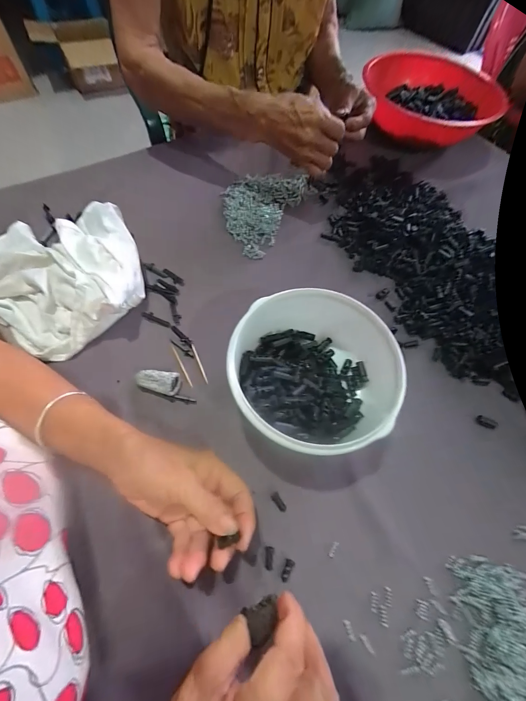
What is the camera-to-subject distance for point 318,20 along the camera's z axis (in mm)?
486

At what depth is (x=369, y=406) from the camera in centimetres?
32.6

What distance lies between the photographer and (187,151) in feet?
1.660

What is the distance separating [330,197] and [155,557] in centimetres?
52.8

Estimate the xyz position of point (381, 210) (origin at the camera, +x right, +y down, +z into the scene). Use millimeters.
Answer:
(177, -208, 425)

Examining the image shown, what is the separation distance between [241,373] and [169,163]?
16.64 inches

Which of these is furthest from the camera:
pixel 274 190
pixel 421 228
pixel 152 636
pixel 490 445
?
pixel 274 190

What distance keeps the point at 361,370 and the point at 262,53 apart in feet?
1.828

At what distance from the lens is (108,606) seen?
9.46 inches

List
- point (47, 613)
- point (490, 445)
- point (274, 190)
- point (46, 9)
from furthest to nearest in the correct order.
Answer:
point (46, 9)
point (274, 190)
point (490, 445)
point (47, 613)

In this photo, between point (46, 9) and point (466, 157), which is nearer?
point (466, 157)

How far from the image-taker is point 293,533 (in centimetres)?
26.9

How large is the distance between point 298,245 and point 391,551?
38.4 centimetres

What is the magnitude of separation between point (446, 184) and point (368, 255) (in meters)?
0.230

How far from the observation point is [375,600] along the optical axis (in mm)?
248

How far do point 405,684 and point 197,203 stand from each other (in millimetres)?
602

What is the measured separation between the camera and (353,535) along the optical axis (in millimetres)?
269

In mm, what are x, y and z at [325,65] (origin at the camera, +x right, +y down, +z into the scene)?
(115, -523, 524)

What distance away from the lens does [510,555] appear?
0.266 metres

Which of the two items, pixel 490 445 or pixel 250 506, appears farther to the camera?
pixel 490 445

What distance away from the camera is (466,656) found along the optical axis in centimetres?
23.4

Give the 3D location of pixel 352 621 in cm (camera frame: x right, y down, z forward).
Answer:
(7.6, 22.9, 24.1)

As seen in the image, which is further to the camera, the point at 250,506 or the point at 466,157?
the point at 466,157
